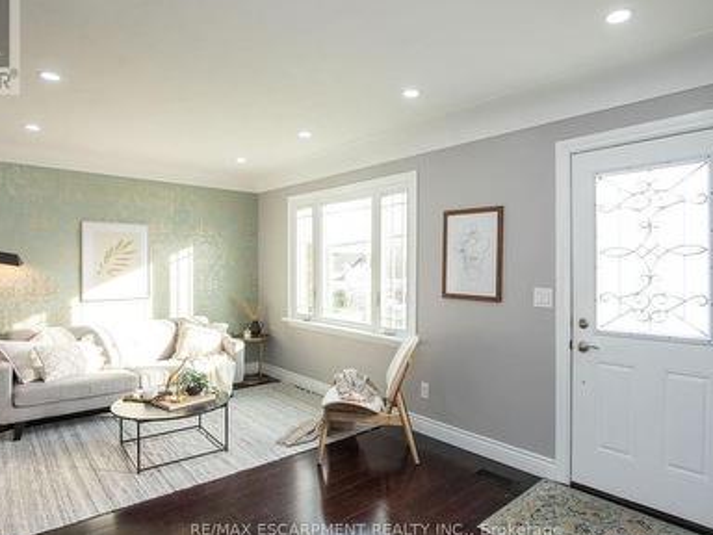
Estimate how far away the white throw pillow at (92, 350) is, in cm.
418.9
